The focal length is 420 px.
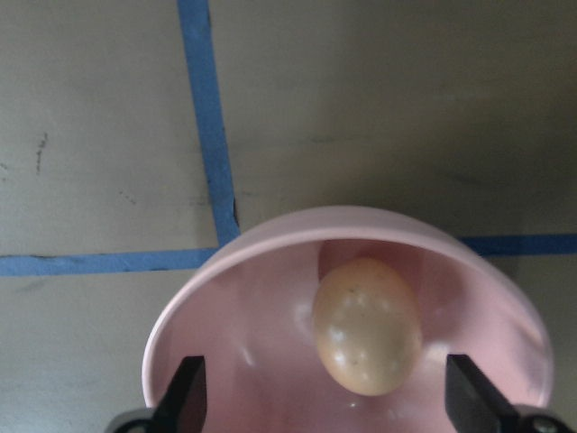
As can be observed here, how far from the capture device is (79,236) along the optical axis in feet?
0.588

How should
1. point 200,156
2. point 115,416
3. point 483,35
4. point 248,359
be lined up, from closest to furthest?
1. point 483,35
2. point 200,156
3. point 248,359
4. point 115,416

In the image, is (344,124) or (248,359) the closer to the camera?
(344,124)

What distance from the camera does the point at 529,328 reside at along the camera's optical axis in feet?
0.419

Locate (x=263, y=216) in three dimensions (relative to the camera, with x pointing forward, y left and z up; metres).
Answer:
(0.170, 0.012, -0.001)

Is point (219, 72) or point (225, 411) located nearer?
point (219, 72)

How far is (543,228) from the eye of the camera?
6.70 inches

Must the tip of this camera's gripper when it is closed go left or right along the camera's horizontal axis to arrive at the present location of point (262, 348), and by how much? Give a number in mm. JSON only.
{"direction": "left", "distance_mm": 25}

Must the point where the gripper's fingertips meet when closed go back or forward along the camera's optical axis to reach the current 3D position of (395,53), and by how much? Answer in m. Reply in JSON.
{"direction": "back", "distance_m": 0.018}

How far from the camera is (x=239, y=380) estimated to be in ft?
0.584

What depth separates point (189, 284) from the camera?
118 mm

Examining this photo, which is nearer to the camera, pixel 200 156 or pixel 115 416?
pixel 200 156

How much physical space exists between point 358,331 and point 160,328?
0.072 m

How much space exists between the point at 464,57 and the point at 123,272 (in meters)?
0.162

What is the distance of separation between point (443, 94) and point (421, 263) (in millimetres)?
64

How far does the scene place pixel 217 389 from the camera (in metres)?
0.170

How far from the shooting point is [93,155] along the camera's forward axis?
6.40 inches

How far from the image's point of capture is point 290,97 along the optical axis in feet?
0.491

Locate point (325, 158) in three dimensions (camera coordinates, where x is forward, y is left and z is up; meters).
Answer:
(0.159, -0.013, 0.022)

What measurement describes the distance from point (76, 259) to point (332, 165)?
0.120 m

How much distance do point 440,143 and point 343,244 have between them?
5.3 cm

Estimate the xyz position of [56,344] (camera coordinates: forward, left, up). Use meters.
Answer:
(0.208, 0.118, -0.064)

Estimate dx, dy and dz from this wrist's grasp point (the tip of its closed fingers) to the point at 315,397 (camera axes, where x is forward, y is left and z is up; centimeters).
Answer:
(2.9, 0.2, -2.4)

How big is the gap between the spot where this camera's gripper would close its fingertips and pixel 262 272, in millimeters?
43

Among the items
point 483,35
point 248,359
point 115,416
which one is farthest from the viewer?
point 115,416

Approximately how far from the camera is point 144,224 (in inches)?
6.87

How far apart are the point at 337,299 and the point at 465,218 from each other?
6.2 centimetres
